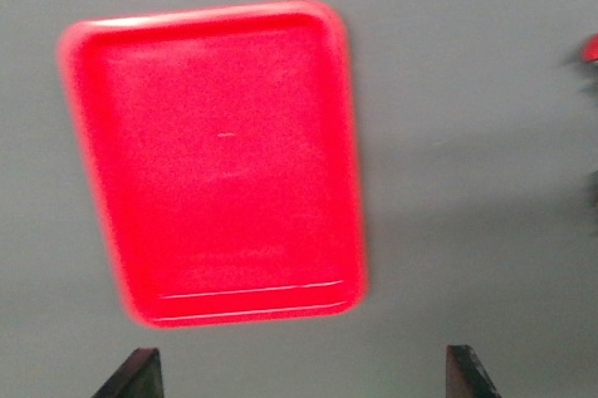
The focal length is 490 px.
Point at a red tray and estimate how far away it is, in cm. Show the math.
Pixel: (214, 113)
Edges: (199, 11), (229, 322)
Span in pixels = sqrt((229 - 199)^2 + (322 - 11)^2) = 312 px
Physical span: about 33.1 cm
Depth = focal length * physical span / span in pixels = 490 * 33.1 / 312 = 52.0 cm
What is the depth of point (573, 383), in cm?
61.6
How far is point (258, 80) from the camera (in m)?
0.488
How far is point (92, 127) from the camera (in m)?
0.486
